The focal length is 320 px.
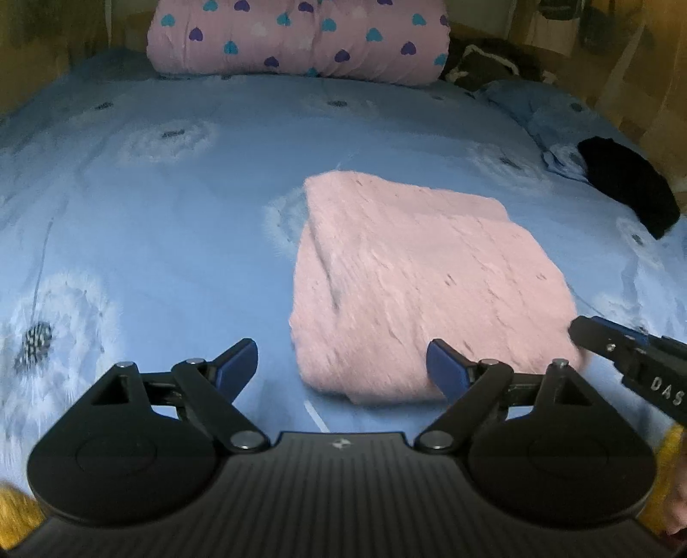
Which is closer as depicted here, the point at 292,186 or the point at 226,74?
the point at 292,186

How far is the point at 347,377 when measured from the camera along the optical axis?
0.170 m

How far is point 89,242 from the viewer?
273 millimetres

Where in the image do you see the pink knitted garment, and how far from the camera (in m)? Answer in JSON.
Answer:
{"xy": [421, 292], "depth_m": 0.193}

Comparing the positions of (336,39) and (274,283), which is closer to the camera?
(274,283)

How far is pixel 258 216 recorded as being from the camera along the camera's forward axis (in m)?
0.330

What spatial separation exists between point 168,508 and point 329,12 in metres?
0.939

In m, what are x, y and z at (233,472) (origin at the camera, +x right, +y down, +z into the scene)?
(-0.021, 0.038, 0.050)

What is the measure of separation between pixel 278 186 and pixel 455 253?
0.762 ft

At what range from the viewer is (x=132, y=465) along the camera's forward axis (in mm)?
44

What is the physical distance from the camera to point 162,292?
9.68 inches

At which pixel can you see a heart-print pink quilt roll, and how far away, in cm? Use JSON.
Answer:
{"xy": [296, 38], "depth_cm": 67.5}

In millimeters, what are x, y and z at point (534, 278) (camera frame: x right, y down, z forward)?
(144, 5, 215)

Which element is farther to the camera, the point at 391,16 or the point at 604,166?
the point at 391,16

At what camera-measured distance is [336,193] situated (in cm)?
27.7

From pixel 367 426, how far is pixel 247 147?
0.404 m

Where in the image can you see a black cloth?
(627, 184)

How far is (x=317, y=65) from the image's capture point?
74.9 centimetres

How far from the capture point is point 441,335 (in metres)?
0.176

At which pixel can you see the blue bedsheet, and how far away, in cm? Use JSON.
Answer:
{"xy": [150, 257], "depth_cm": 27.2}

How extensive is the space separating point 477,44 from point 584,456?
143.8cm
